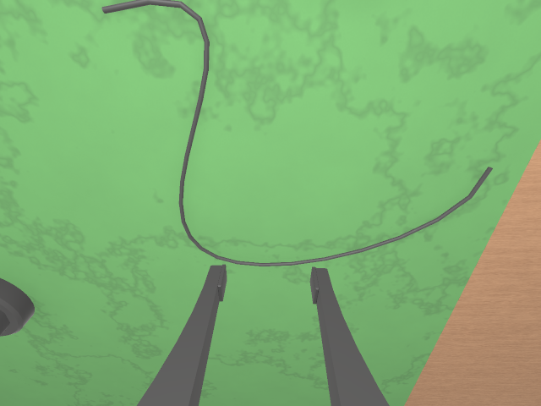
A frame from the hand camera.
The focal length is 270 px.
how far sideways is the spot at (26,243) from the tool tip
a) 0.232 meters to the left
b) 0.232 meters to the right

a) 0.232 meters to the left

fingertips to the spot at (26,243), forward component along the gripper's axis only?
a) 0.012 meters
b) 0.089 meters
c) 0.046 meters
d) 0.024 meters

b) 0.089 meters

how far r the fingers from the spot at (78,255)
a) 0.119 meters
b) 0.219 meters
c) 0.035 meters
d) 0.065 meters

b) 0.219 meters

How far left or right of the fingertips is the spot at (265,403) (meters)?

0.009 meters to the left

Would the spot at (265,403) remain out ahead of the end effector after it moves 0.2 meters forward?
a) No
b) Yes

a) No

